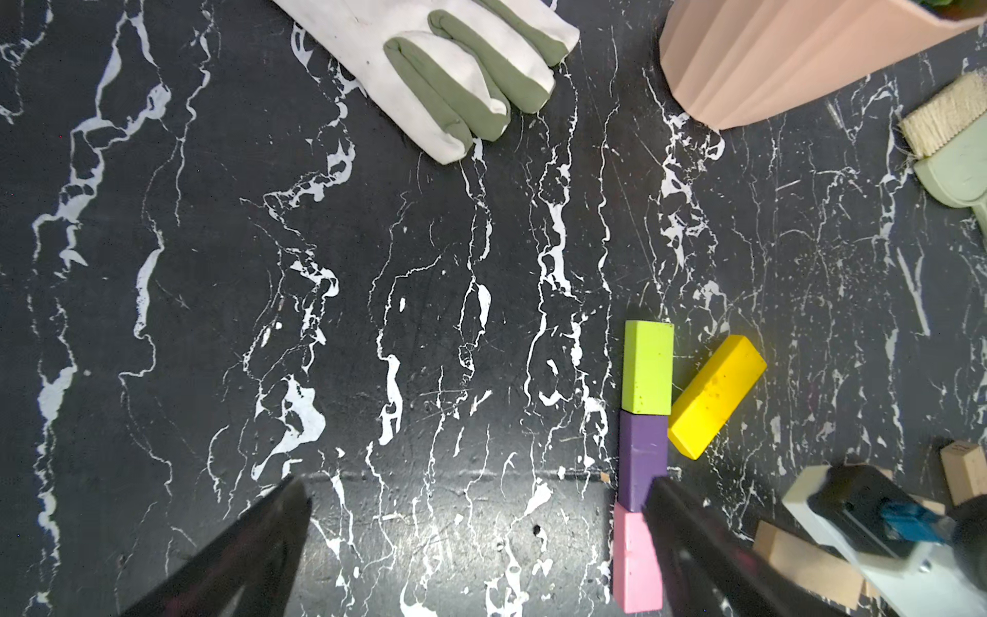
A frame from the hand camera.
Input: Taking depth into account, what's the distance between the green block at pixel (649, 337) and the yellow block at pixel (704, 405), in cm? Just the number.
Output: 6.3
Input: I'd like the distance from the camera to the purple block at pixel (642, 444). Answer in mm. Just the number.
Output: 237
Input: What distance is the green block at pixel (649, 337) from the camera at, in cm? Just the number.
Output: 24.3
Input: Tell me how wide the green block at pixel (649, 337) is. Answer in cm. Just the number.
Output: 3.4
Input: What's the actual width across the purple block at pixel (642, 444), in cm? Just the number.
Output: 3.2
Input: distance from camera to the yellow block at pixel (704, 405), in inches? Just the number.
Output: 9.8
